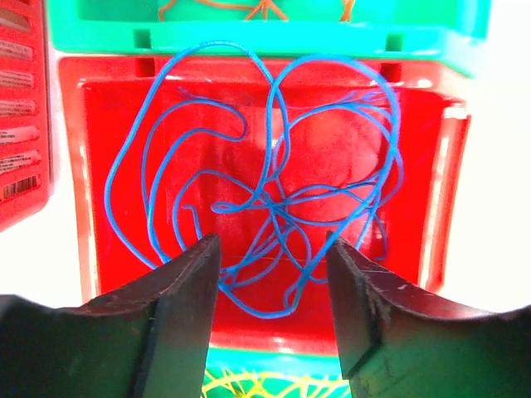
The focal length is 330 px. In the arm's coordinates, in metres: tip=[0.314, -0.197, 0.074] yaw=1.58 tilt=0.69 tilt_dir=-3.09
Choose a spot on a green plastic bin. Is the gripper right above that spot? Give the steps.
Green plastic bin: pixel (445, 32)
Where the gripper would land: (276, 213)
Error right in the image ≈ 0.061 m
Error up in the image ≈ 0.081 m
Image right, in the arm's axes = (cos(yaw), sin(yaw)) = (cos(1.58), sin(1.58)) = (-0.009, 1.000)
Image up, in the arm's axes = (-sin(yaw), cos(yaw)) = (-1.000, -0.009)
Move = error right × image right + error up × image up = 0.061 × (-0.009, 1.000) + 0.081 × (-1.000, -0.009) = (-0.082, 0.060) m
Target = tip + move = (0.314, -0.197) + (-0.082, 0.060) = (0.232, -0.137) m
Distance to move = √((-0.082)² + 0.060²) = 0.102 m
Lined up (within 0.02 m)? 0.102 ≥ 0.02, so no
